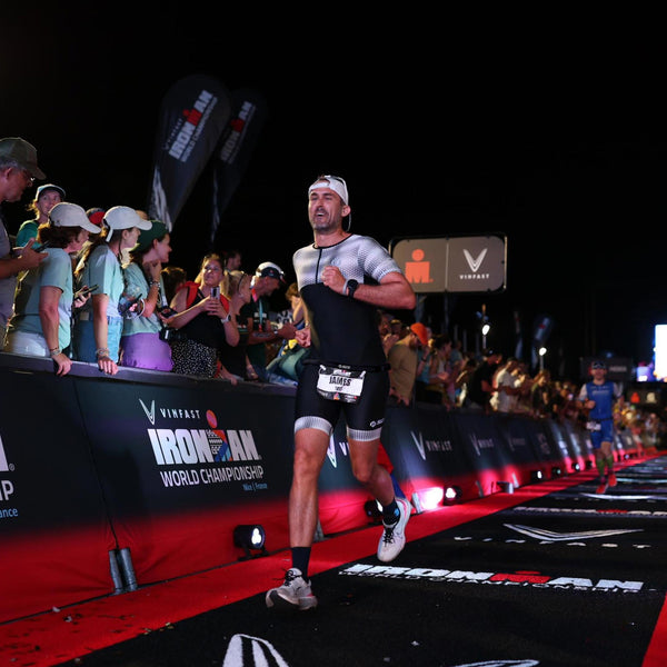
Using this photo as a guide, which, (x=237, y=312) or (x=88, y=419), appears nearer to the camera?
(x=88, y=419)

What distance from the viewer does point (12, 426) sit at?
418cm

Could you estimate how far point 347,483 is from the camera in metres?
7.78

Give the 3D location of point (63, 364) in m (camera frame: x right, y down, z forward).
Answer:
(-1.48, 0.17, 4.58)

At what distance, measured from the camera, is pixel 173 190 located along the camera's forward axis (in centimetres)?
1317

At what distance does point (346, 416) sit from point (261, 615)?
1210mm

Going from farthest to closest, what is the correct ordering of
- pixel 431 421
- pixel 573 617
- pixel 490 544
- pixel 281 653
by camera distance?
pixel 431 421 → pixel 490 544 → pixel 573 617 → pixel 281 653

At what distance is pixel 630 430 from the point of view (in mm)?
45156

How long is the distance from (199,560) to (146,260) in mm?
2706

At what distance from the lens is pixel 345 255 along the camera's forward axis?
4562 millimetres

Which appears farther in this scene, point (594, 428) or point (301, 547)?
point (594, 428)

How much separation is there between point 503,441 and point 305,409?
1072 cm

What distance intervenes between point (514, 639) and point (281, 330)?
5307 millimetres

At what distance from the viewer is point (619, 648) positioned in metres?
3.26

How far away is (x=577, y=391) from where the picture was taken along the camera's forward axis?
44312mm

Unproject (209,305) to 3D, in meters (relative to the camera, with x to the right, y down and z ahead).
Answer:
(-1.04, -0.24, 7.01)

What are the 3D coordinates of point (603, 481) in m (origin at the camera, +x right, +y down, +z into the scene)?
(4.47, 2.46, 13.88)

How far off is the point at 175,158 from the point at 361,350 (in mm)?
9588

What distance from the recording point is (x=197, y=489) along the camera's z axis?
5.45 meters

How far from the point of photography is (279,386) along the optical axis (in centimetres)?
718

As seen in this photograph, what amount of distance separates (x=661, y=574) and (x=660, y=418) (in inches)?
2914

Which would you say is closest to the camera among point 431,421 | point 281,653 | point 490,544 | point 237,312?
point 281,653

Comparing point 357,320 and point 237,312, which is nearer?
point 357,320
